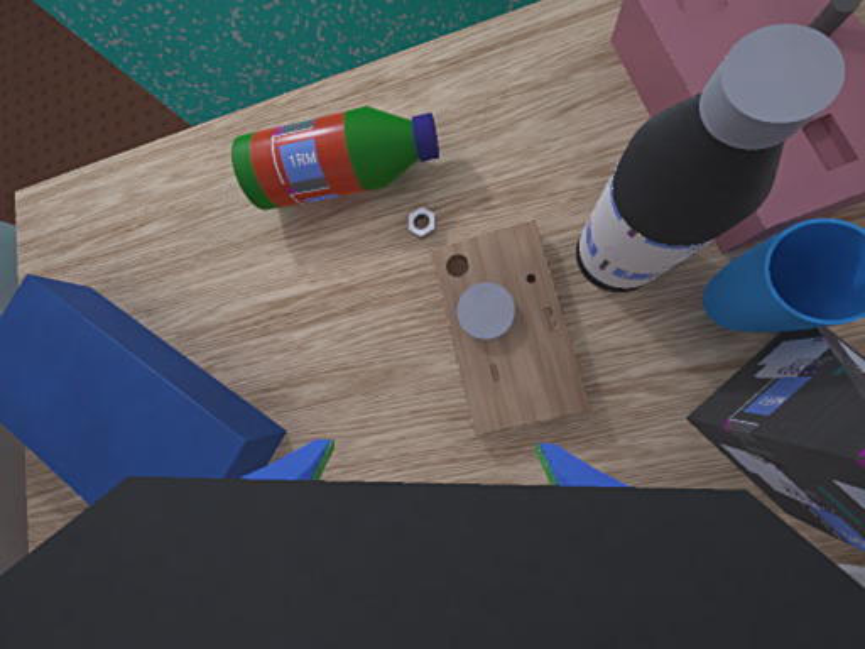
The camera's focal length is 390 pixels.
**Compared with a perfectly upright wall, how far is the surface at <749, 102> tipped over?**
about 90 deg

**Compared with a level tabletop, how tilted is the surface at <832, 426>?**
about 90 deg

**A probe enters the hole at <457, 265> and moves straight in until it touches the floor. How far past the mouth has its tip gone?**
about 1 centimetre

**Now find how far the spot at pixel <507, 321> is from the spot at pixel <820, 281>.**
about 17 centimetres

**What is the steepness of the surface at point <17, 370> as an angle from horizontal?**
about 0 deg

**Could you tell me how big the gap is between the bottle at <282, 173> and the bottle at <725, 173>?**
about 11 centimetres

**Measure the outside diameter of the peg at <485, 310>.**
about 4 centimetres

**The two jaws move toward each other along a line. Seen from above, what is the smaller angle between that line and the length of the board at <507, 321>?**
about 76 deg

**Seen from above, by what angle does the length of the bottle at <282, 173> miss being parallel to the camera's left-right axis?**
about 6 deg

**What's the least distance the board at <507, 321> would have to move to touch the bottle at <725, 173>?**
about 2 centimetres

